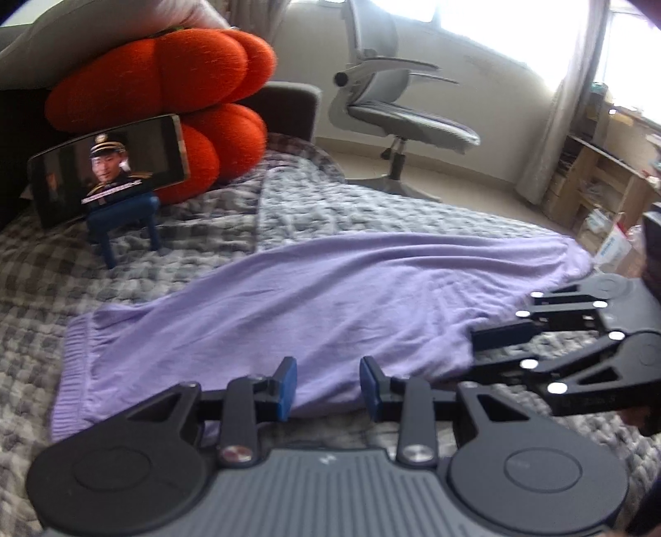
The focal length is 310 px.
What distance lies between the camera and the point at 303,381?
17.7cm

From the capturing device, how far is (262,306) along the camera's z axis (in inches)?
8.43

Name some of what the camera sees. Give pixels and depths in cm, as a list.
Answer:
- phone (109, 167): 22.0 cm
- grey office chair (396, 116): 86.9 cm
- small blue stand (124, 212): 23.2 cm
- grey checked quilt (289, 207): 33.0 cm
- purple garment (330, 306): 22.3 cm

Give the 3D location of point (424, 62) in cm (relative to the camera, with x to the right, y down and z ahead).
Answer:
(28.0, -66.0, 68.0)

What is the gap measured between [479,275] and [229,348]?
0.824ft

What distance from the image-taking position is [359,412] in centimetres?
16.8

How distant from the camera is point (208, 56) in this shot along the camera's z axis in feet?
0.849

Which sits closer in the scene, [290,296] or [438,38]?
[290,296]

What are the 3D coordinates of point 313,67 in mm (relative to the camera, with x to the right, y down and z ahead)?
(-87, -1421, 1582)

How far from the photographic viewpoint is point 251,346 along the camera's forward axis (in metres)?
0.192

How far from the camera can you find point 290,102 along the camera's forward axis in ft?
1.726

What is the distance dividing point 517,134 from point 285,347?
8.228 ft

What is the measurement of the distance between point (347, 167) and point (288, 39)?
0.962m

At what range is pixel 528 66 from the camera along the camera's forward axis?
143.5cm

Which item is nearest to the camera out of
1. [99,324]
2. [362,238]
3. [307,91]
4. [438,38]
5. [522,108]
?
[99,324]

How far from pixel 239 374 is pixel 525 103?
2.564 m

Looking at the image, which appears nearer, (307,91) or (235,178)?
(235,178)

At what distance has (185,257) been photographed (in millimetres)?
275
